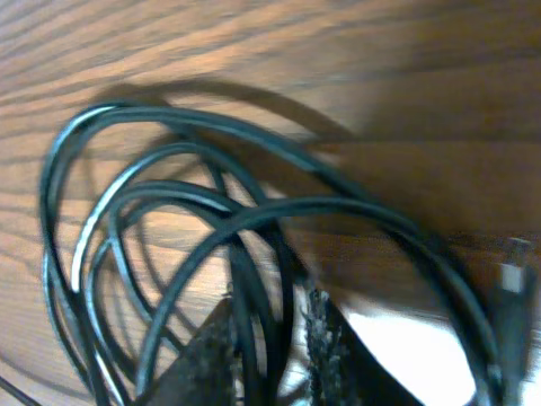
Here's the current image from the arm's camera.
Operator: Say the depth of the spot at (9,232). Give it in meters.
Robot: The spot at (9,232) sits about 0.190m away.
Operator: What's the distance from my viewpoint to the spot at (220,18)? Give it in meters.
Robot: 0.103m, roughly.
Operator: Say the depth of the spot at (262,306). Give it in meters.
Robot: Roughly 0.107m.
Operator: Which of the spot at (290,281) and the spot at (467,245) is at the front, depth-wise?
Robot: The spot at (467,245) is nearer the lens.
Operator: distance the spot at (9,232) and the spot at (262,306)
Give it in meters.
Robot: About 0.160m apart.
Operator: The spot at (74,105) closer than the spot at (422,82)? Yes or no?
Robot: no
